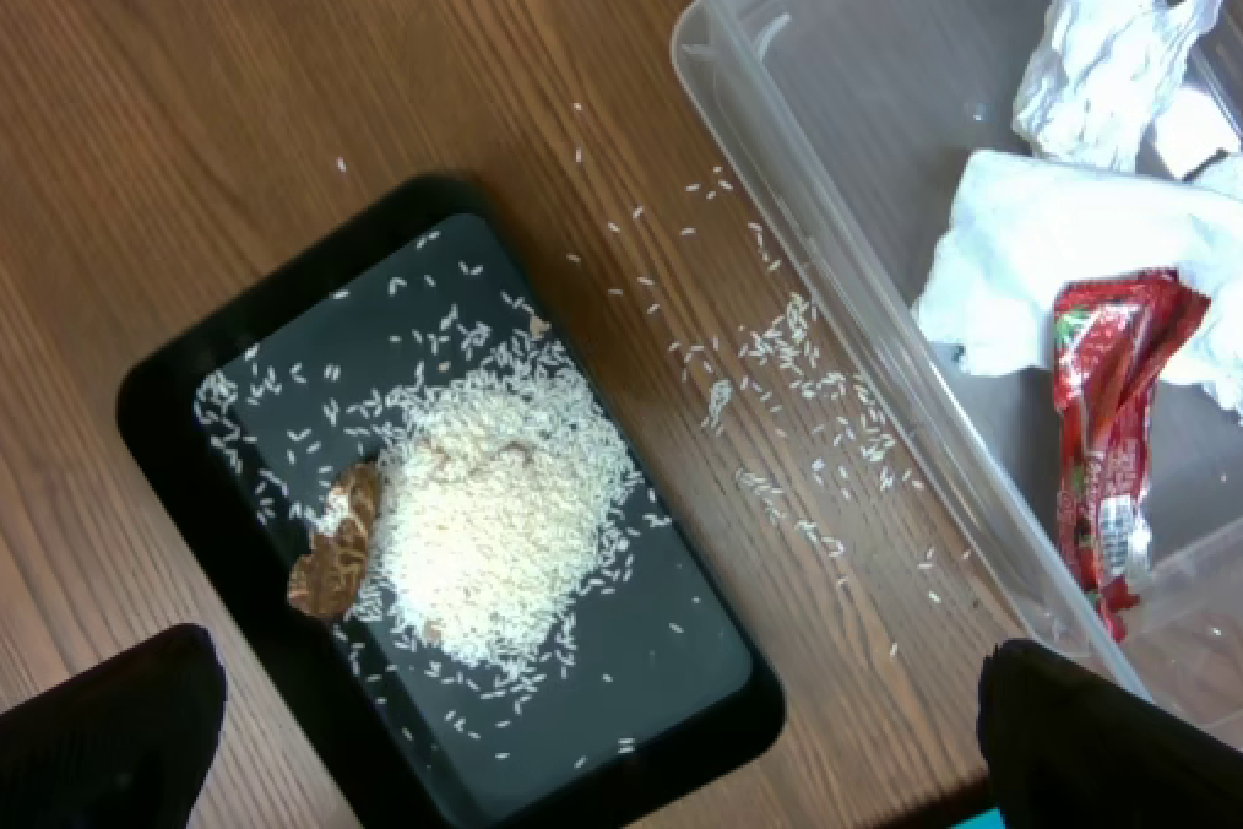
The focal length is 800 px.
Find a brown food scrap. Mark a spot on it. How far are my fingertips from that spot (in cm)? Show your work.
Where the fingertips would meet: pixel (599, 673), depth: about 9.5 cm
Brown food scrap: pixel (327, 572), depth: about 34.7 cm
Ahead = object depth - fingertip depth = 34.7 - 9.5 = 25.2 cm
Right of the fingertips: about -12.1 cm
Down from the fingertips: about 4.5 cm
Straight-line distance = sqrt(ahead^2 + right^2 + down^2) = sqrt(25.2^2 + (-12.1)^2 + 4.5^2) = 28.3 cm
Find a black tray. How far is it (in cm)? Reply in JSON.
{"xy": [687, 697], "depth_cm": 36.0}
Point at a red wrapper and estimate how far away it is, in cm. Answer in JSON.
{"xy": [1128, 317], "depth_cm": 29.5}
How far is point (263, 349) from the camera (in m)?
0.366
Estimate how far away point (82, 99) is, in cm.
36.8
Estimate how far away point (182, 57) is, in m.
0.361
